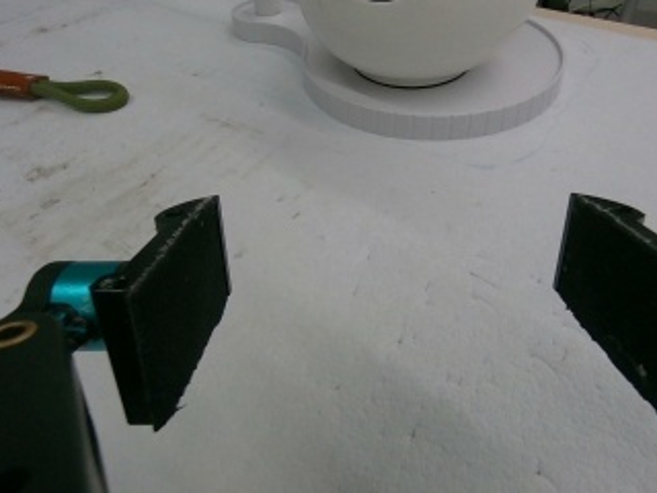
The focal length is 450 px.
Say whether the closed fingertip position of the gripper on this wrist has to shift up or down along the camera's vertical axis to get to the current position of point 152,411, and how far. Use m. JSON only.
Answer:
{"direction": "down", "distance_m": 0.022}

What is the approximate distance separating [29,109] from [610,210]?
339mm

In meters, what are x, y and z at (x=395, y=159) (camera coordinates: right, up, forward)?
(0.035, 0.046, 0.232)

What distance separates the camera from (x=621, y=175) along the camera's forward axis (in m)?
0.211

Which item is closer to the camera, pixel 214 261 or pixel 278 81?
pixel 214 261

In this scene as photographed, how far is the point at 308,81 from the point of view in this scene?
27.7 centimetres

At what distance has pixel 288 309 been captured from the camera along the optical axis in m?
0.173

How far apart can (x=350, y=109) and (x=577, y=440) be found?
19.4 centimetres

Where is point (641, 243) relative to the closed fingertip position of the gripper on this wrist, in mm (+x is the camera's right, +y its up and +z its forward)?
(40, 7, -36)

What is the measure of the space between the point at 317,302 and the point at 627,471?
0.112m

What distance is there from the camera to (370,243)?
0.193 meters

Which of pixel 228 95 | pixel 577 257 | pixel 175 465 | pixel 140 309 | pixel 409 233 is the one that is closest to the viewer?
pixel 140 309

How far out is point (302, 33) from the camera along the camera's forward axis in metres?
0.317

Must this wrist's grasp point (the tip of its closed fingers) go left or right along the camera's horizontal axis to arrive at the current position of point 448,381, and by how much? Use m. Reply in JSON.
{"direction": "right", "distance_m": 0.024}

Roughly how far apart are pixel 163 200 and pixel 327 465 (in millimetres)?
150

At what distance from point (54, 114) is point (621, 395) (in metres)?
0.339

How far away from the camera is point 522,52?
0.279m

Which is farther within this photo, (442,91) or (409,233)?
(442,91)

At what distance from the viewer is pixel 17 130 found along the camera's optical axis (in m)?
0.283

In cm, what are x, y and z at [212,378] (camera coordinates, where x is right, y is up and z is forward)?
(-4.0, -4.6, 15.6)

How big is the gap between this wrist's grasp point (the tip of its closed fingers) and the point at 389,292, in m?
0.064

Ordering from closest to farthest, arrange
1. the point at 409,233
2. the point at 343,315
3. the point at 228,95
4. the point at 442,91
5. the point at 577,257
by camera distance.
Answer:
the point at 577,257, the point at 343,315, the point at 409,233, the point at 442,91, the point at 228,95

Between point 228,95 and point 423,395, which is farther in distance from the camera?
point 228,95

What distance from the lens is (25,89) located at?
30.1cm

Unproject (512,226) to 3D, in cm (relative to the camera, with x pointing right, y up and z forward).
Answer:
(8.2, 0.9, 19.3)

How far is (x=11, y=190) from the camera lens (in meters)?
0.242

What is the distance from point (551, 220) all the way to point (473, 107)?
0.261 ft
